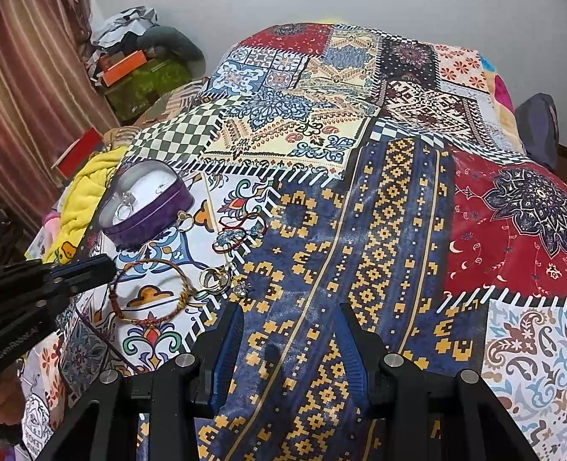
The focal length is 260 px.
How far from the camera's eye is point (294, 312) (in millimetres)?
168

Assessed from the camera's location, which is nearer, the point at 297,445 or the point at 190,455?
the point at 190,455

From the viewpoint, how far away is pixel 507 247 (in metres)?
0.124

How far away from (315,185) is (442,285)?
127 mm

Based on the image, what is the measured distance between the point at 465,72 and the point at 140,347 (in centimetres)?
76.1

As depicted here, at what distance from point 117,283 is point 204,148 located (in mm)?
186

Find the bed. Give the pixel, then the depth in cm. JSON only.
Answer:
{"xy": [379, 229], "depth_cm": 19.5}

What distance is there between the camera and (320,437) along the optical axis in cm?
11.4

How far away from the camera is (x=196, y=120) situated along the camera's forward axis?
0.315 meters

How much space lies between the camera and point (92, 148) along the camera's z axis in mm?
978

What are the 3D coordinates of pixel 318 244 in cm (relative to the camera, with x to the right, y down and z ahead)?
(2.7, 1.1, 20.5)

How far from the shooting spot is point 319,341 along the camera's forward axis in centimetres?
15.4

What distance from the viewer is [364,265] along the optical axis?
18.4cm

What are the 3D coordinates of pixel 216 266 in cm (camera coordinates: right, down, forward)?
(-5.4, 2.9, 20.5)

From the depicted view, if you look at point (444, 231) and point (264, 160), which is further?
point (264, 160)

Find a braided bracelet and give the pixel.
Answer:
[148,292]

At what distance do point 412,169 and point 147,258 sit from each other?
0.814 feet

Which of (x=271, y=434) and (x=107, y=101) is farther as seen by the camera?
(x=107, y=101)

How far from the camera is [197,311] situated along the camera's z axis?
0.181 m
